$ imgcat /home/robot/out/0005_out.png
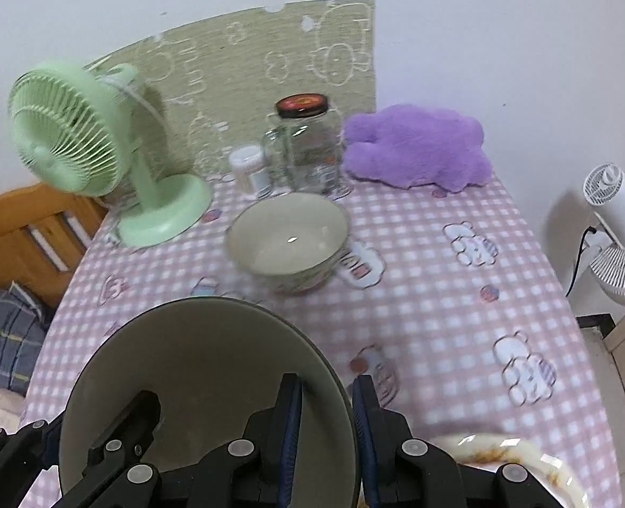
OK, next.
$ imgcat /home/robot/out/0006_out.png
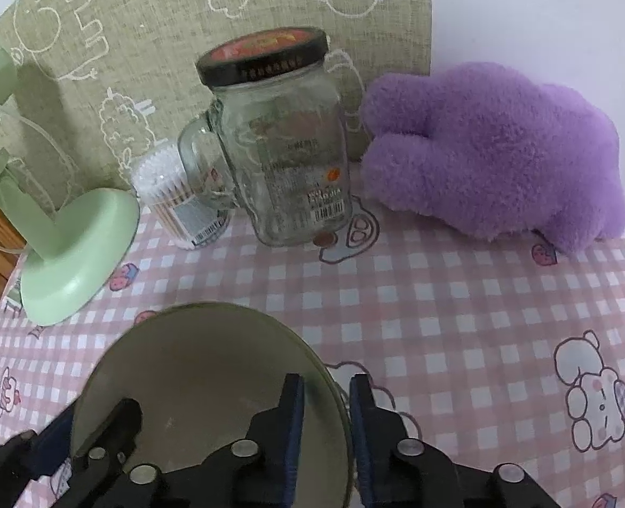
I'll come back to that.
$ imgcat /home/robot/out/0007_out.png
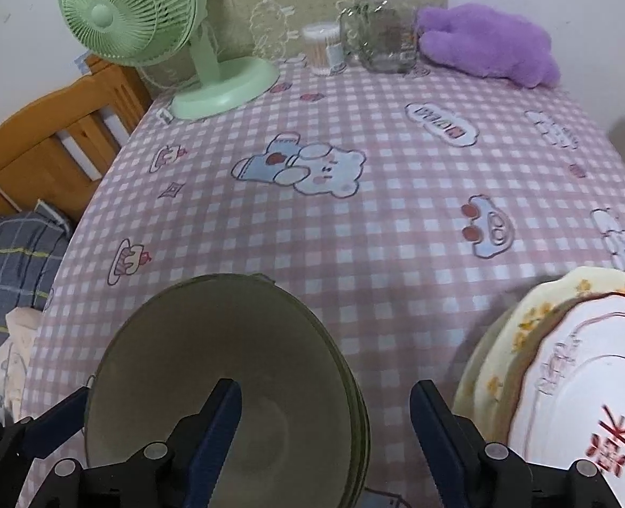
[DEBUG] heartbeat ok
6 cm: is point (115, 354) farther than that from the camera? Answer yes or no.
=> yes
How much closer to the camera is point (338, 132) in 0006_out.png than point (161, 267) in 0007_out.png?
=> 9.1 cm
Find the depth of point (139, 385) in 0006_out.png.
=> 13.7 cm
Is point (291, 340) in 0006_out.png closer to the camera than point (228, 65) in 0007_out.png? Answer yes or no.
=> yes
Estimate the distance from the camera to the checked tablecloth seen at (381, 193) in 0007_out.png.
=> 28.4 cm
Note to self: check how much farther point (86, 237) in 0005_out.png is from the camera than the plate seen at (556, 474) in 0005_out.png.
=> 51.7 cm
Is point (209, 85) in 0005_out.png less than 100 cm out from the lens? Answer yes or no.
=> yes
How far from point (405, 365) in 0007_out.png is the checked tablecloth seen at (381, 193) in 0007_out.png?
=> 15.2 cm
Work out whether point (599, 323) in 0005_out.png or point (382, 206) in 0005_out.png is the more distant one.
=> point (599, 323) in 0005_out.png
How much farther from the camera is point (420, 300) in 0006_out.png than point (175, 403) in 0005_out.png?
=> 6.0 cm
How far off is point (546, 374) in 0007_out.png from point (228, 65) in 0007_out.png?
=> 57.4 cm
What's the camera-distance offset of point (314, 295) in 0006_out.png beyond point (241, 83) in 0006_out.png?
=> 6.8 cm
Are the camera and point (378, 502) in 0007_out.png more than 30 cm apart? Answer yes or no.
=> no
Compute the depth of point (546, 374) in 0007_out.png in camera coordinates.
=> 12.8 cm
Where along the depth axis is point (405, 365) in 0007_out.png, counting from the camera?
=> 19.8 cm
